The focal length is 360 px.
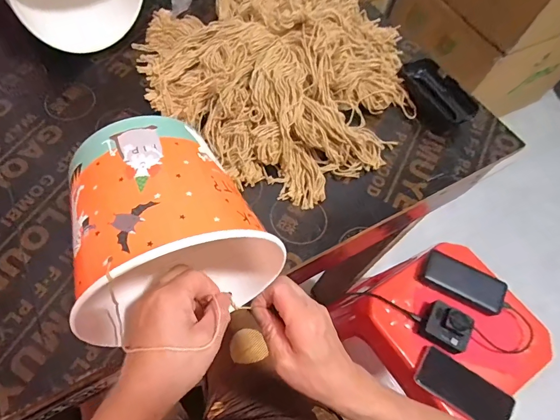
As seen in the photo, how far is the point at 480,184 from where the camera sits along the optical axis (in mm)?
1529

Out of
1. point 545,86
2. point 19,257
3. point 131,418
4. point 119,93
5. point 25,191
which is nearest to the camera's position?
point 131,418

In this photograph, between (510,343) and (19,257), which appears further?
(510,343)

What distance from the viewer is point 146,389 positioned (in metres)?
0.24

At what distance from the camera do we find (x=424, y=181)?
1.477ft

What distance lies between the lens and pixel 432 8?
48.62 inches

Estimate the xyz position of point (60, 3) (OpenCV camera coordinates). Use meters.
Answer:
(-0.331, -0.309, 0.519)

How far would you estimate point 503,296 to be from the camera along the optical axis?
0.76 meters

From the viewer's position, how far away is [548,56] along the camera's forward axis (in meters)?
1.23

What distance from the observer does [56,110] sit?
431 mm

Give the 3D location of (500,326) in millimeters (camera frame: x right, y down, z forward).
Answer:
(419, 226, 731)

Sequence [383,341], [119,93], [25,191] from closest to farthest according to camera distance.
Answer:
[25,191] < [119,93] < [383,341]

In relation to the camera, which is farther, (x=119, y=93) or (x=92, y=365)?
(x=119, y=93)

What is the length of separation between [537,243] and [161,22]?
1.99 metres

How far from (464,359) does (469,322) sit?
69 millimetres

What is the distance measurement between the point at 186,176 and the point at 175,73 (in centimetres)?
26.3

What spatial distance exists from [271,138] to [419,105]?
0.695ft

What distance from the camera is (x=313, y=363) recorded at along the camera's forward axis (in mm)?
302

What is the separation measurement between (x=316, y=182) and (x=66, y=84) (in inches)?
14.10

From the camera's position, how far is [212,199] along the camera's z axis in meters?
0.24

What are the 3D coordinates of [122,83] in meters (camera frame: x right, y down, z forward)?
(-0.214, -0.170, 0.468)

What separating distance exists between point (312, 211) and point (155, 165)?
0.21 metres

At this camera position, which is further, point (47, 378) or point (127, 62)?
point (127, 62)
